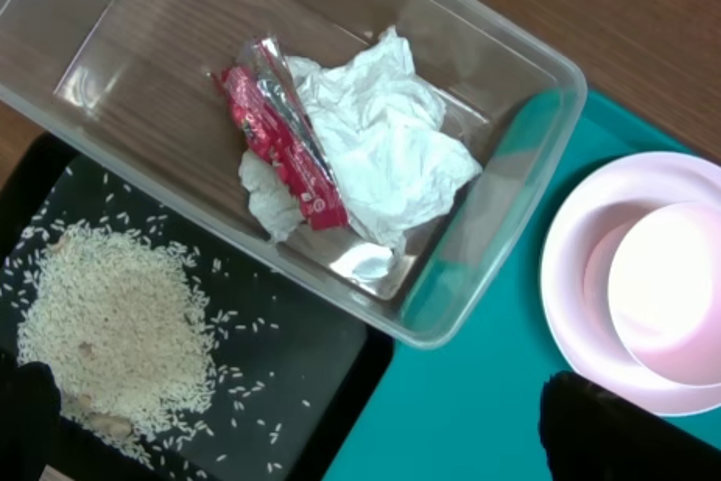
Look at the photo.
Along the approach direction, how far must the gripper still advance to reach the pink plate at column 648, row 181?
275 mm
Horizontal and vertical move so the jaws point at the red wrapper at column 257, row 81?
Left: 29 mm, up: 6 mm
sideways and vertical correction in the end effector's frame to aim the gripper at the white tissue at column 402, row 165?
Right: 68 mm, down: 52 mm
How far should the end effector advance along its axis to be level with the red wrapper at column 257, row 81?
256 mm
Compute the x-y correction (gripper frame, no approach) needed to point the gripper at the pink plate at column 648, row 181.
Right: 257 mm, down: 70 mm
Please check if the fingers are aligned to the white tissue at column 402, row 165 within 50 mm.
No
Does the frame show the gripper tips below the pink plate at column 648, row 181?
Yes
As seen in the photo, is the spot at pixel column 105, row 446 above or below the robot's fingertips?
Below
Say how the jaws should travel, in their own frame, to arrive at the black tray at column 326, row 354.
Right: 17 mm, down: 178 mm, forward: 210 mm
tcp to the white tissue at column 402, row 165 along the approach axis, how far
256 mm
